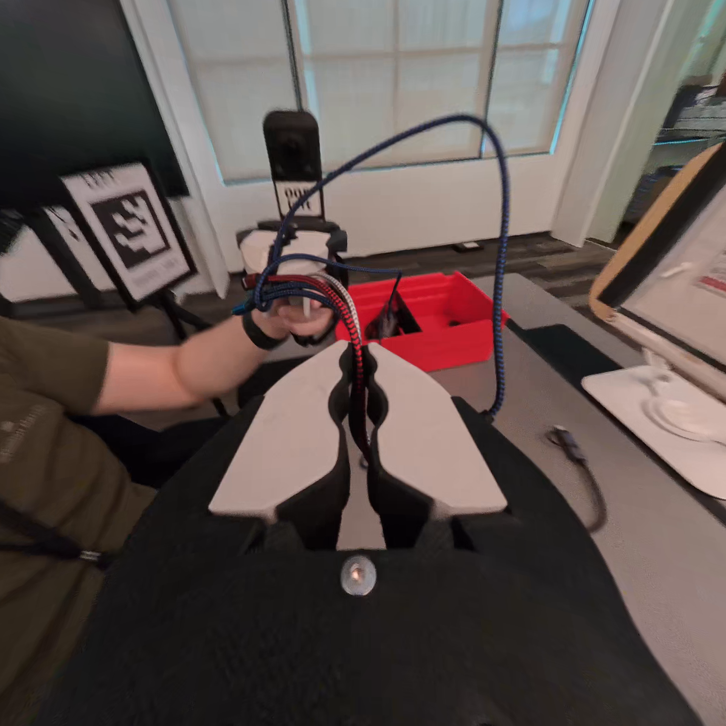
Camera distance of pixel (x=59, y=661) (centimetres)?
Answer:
28.4 cm
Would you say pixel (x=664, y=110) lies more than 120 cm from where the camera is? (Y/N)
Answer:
Y
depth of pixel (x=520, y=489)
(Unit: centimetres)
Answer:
6.8 cm
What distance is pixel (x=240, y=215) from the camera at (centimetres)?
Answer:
259.5 cm
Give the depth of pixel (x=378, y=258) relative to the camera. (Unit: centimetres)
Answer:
305.5 cm
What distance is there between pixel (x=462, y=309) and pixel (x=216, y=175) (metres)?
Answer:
2.595 m
